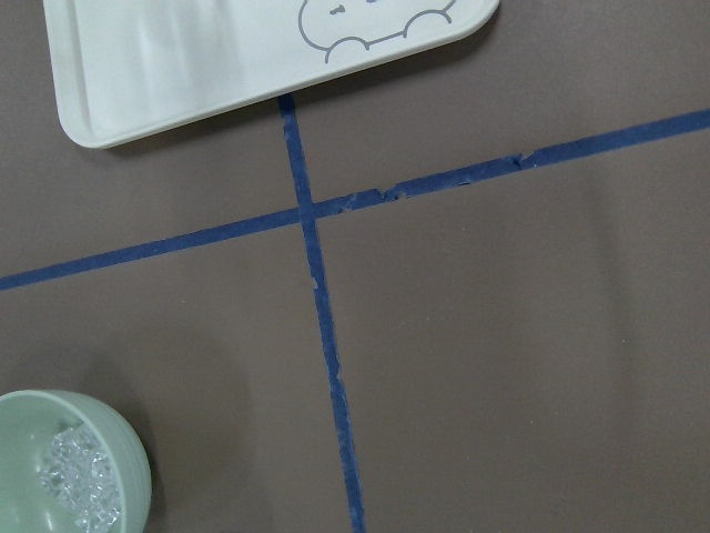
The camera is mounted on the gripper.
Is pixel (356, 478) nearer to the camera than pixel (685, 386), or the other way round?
Pixel (685, 386) is closer to the camera.
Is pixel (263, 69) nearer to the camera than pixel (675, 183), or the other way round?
Pixel (675, 183) is closer to the camera.
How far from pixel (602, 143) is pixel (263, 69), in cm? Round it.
approx 21 cm
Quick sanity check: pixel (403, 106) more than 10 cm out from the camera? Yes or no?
yes
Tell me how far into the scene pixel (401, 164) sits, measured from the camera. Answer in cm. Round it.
Close to 31 cm.
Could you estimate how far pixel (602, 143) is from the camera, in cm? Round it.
Somewhere near 28 cm.
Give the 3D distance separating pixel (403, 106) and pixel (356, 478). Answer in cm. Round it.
Approximately 23 cm.
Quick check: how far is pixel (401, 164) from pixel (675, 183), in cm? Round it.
It comes to 15 cm.
